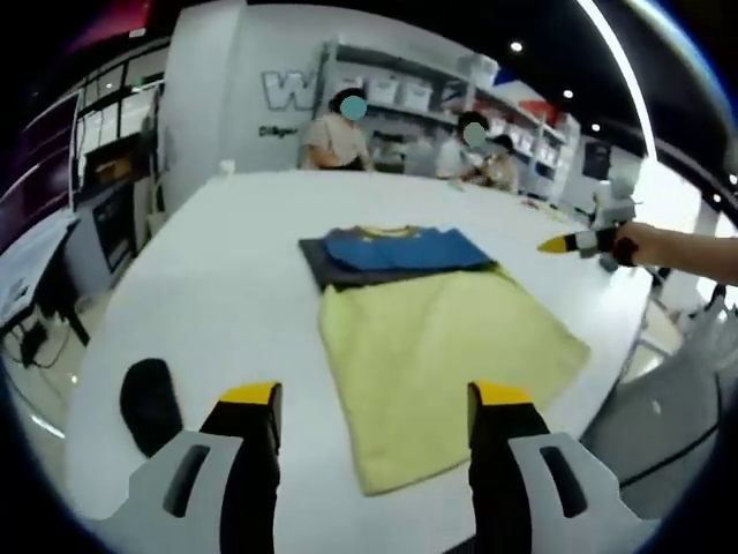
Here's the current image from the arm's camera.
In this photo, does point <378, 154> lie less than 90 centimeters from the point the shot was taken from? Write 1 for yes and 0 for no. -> 0
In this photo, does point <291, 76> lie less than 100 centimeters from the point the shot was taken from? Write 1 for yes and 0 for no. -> 0
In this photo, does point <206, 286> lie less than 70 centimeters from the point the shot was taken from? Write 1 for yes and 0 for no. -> 1
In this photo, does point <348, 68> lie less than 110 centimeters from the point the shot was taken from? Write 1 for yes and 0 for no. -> 0
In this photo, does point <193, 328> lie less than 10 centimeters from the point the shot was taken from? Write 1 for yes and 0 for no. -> 0
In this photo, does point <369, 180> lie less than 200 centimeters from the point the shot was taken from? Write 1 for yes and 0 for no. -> 1
